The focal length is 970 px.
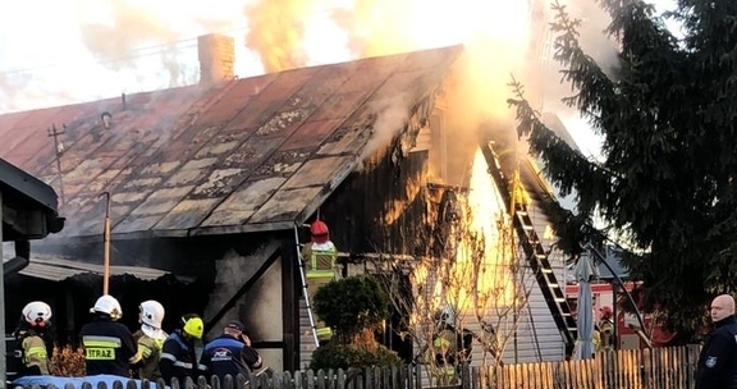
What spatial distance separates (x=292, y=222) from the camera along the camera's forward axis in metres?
11.6

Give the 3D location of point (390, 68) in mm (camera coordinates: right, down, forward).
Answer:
(350, -1977, 15213)

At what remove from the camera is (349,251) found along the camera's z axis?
13.4 metres

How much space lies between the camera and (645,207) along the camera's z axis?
12.0 meters

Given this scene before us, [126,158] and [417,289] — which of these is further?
[126,158]

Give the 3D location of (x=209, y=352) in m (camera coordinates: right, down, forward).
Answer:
(-1.24, 1.23, 7.48)

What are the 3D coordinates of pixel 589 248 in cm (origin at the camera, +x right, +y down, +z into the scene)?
(293, 72, 1296)

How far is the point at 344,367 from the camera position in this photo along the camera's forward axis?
7366mm

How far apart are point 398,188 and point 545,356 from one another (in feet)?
17.1

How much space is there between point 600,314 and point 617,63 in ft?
26.3

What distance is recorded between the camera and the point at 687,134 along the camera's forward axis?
39.5 feet

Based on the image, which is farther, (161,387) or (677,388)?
(677,388)

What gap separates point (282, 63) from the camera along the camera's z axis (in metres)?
17.9

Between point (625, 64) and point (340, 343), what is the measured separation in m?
6.07

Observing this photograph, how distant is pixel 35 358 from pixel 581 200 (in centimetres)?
735

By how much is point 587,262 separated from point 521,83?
8.52 ft

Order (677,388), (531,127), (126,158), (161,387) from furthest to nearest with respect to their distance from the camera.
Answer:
(126,158)
(531,127)
(677,388)
(161,387)

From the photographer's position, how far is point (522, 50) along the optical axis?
1499 centimetres

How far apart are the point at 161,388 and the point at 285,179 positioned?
7.36m

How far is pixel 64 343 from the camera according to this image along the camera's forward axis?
39.6ft

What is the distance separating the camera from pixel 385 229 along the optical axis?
553 inches

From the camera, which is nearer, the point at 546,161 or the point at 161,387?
the point at 161,387

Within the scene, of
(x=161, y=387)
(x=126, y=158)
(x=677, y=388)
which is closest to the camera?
(x=161, y=387)
